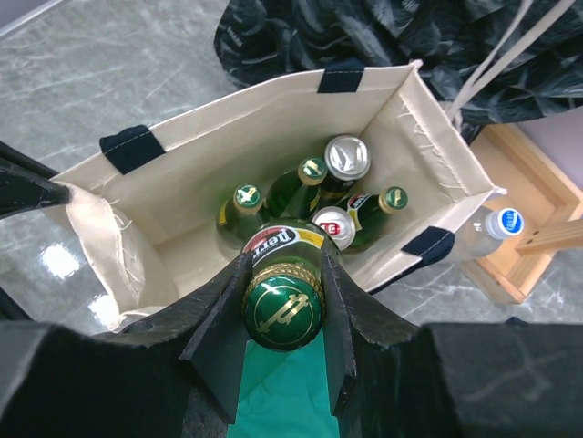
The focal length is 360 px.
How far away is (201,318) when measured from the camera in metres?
0.082

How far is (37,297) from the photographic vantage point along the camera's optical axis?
1.484 ft

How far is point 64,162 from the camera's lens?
49.3cm

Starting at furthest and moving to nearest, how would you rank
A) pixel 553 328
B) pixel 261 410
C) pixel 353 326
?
pixel 261 410 → pixel 353 326 → pixel 553 328

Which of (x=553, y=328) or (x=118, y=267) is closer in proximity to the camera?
(x=553, y=328)

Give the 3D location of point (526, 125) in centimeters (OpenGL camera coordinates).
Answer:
(38.1, 15.3, -59.2)

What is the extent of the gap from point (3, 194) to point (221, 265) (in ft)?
0.990

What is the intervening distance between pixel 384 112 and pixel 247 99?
16.1cm

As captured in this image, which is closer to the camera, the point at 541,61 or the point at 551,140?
the point at 541,61

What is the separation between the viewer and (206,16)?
23.04 inches

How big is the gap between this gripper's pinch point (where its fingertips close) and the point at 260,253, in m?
0.011

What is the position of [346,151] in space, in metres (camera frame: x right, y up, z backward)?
(0.056, 0.076, -0.415)

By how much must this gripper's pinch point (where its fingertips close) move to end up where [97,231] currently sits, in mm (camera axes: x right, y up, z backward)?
(-143, 8, -114)

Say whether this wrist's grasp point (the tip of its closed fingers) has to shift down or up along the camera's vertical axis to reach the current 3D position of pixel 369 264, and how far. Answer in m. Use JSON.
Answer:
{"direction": "down", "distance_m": 0.029}

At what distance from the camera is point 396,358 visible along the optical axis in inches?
1.75

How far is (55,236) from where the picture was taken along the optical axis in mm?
472

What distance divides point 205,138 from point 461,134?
1.389 feet

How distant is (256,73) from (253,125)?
206mm

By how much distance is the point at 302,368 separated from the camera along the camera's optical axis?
1.481 feet

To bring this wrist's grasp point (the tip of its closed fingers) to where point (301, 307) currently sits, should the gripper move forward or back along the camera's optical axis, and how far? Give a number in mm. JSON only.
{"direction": "back", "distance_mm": 33}

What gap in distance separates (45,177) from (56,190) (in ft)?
0.040

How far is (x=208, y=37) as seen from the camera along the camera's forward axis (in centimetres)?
57.8

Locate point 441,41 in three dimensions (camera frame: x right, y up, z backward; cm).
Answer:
(16.2, 19.9, -40.2)

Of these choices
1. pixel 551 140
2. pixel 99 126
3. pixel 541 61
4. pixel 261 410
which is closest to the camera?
pixel 541 61

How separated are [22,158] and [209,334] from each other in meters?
0.225

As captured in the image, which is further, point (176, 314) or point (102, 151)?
point (102, 151)

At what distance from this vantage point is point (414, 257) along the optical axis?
293 millimetres
